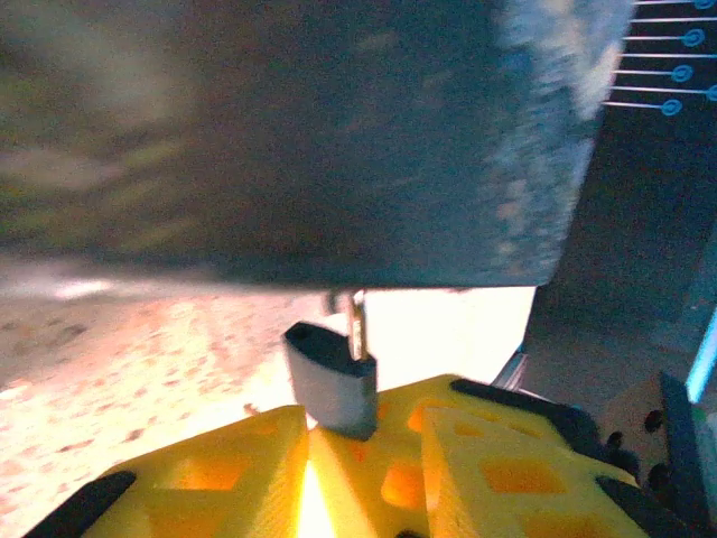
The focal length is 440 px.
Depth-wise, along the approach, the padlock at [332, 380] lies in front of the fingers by 0.009 meters.
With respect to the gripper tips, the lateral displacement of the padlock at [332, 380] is 0.007 meters left.
